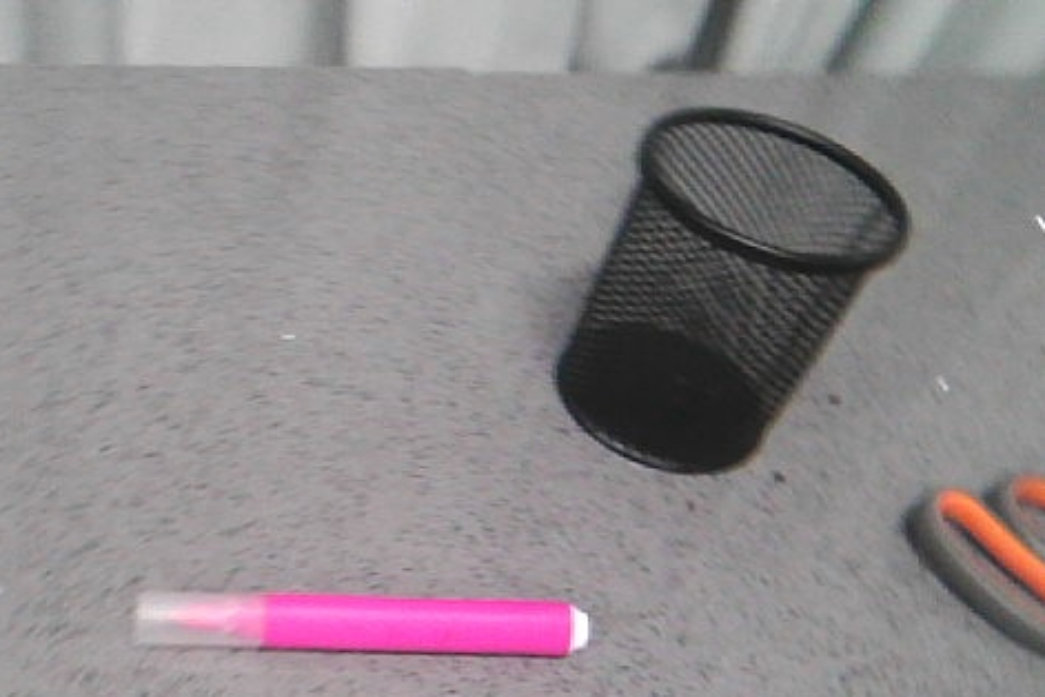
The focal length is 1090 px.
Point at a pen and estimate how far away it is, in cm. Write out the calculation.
Position in the image: (185, 620)
Opposite edges: (136, 616), (588, 630)
Apparent span = √((588 − 136)² + (630 − 616)²) = 452 px
Actual span ≈ 13.1 cm
Depth = focal length × actual span / apparent span = 1090 × 13.1 / 452 = 31.6 cm
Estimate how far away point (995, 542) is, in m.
0.380
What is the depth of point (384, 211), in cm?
47.7
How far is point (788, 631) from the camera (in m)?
0.352
